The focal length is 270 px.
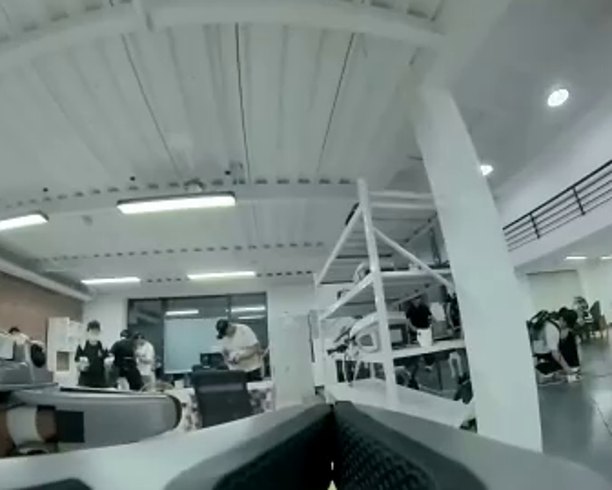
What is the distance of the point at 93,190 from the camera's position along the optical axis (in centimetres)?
279.8

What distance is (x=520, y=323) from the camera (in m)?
1.076

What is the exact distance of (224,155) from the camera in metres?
2.606

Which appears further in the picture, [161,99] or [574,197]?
[574,197]

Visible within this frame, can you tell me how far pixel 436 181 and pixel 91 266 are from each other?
5612 mm

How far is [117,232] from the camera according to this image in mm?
3753

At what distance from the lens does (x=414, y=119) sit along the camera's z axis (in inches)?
68.27

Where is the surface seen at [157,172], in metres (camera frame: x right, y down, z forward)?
(-1.552, -0.771, 2.704)

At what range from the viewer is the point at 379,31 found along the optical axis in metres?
1.344

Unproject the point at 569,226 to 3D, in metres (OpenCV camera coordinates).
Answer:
(5.647, -0.511, 4.434)

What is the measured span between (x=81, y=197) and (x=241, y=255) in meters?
2.645

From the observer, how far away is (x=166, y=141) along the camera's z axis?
91.26 inches

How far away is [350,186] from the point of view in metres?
3.169

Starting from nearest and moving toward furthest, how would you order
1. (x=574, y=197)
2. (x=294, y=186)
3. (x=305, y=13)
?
(x=305, y=13) → (x=294, y=186) → (x=574, y=197)

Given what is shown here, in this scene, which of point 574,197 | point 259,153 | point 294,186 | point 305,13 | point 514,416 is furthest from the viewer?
point 574,197

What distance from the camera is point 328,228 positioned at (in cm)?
435.9

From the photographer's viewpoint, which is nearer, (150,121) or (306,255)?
(150,121)

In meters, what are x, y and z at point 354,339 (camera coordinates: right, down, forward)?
(0.317, 0.632, 1.739)

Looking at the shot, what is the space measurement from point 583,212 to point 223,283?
301.40 inches

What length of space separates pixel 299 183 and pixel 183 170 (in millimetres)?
1261

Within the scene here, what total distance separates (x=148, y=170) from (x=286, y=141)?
4.812 feet

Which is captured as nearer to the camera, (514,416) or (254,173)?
(514,416)

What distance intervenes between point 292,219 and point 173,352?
11.067 ft
